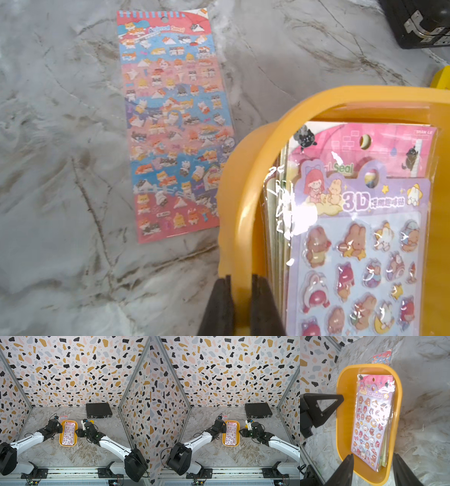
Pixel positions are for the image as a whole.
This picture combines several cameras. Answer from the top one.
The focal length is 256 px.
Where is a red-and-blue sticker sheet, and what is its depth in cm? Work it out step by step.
Location: (174, 123)
Edge pixels: (168, 12), (190, 232)
Size in pixels = √((190 - 168)² + (232 - 12)²) = 221 px
Actual size ≈ 21.2 cm
Depth = focal length × actual size / size in pixels = 256 × 21.2 / 221 = 24.6 cm
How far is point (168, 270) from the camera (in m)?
0.20
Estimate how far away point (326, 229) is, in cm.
11.9
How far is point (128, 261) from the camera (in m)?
0.19
